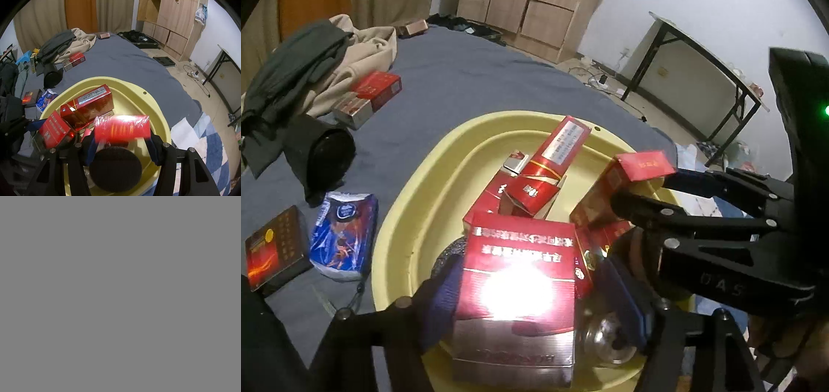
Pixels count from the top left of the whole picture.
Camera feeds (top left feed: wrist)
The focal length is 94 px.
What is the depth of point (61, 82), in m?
0.235
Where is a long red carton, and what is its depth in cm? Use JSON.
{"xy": [90, 103], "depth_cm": 13.4}
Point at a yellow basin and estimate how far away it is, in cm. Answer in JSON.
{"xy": [152, 105], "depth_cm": 17.1}
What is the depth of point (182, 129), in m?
0.168
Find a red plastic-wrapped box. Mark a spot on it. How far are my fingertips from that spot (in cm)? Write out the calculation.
Where the fingertips would meet: at (122, 127), depth ≈ 12.9 cm
Red plastic-wrapped box: at (123, 129), depth ≈ 9.2 cm
Forward = object depth − fingertip depth = 9.2 − 12.9 = -3.7 cm
Right of the fingertips ≈ 0.1 cm
Down from the fingertips ≈ -0.8 cm
Total distance = √(forward² + right² + down²) = √((-3.7)² + 0.1² + (-0.8)²) = 3.8 cm
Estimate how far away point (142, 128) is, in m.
0.098
